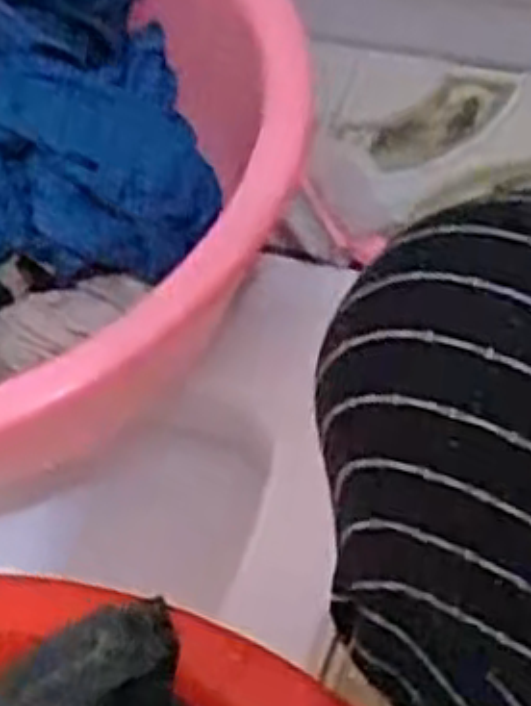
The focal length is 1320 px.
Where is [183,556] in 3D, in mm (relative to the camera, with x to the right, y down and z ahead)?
(-44, 111, 713)

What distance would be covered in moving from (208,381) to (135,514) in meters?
0.089

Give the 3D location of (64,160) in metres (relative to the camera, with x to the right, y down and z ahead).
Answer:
(-0.090, -0.086, 0.600)

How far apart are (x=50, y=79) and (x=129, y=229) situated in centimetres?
7.7

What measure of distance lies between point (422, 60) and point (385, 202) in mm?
141

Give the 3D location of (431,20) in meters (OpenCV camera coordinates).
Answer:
(0.095, -0.189, 0.754)

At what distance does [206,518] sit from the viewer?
701mm

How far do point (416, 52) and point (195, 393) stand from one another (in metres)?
0.256

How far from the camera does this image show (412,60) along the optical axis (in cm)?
78.7

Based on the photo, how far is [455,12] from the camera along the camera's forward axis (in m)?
0.746

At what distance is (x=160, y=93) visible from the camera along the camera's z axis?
0.682m

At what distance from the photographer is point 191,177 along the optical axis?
62.4 centimetres

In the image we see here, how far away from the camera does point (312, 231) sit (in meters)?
0.681

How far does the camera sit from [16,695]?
0.423 meters

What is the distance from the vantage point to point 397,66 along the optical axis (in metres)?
0.797

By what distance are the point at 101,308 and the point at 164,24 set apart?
0.516 feet

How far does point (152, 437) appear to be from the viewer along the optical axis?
27.01 inches
